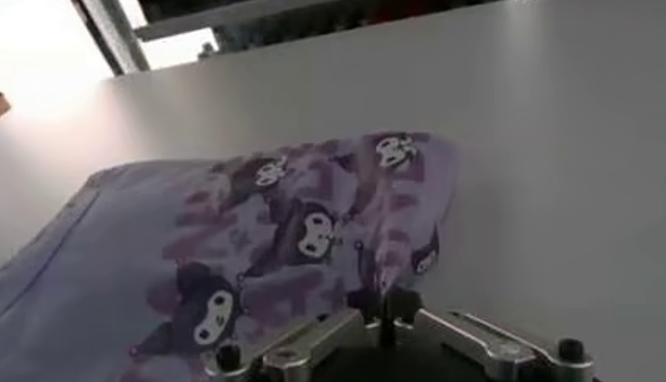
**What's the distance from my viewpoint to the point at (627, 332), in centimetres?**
That's 20.2 centimetres.

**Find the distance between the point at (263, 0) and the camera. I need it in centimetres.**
I'd estimate 114.8 centimetres.

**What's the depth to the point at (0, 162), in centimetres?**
About 61.7 centimetres from the camera.

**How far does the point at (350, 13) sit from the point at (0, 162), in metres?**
Approximately 0.920 metres.

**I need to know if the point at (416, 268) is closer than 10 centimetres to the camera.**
no

